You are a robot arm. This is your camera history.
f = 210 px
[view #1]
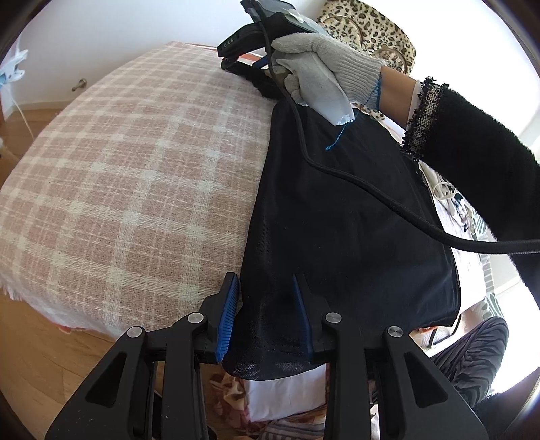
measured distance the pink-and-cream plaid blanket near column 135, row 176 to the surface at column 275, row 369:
17 cm
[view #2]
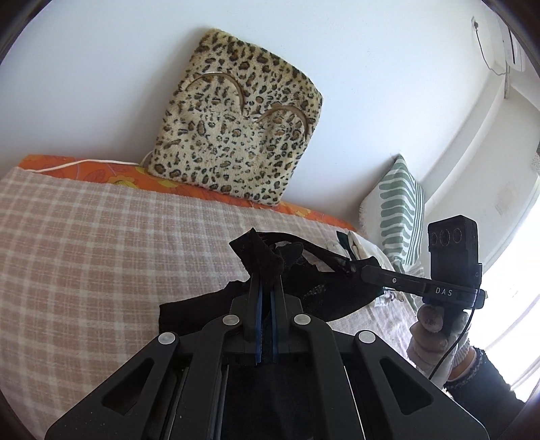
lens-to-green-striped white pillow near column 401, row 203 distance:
79 cm
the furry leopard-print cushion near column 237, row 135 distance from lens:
44 cm
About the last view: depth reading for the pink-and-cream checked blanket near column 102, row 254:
22 cm
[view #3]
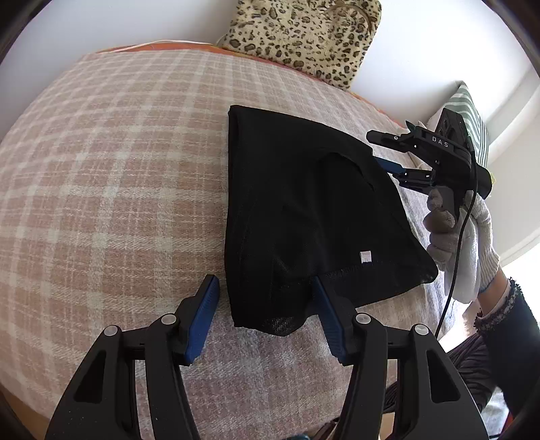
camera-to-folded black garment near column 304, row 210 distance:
14 cm
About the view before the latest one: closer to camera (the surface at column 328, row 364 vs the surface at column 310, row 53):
the surface at column 328, row 364
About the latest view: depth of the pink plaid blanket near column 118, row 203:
12 cm
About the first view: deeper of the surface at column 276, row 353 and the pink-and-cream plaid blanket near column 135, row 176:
the pink-and-cream plaid blanket near column 135, row 176
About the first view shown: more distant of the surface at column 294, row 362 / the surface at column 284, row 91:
the surface at column 284, row 91
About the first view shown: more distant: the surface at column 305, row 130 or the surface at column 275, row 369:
the surface at column 305, row 130
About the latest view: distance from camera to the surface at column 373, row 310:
15 cm
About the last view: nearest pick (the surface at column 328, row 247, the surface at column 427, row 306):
the surface at column 328, row 247
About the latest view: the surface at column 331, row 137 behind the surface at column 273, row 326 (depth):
10 cm
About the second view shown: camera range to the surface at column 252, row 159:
49 cm
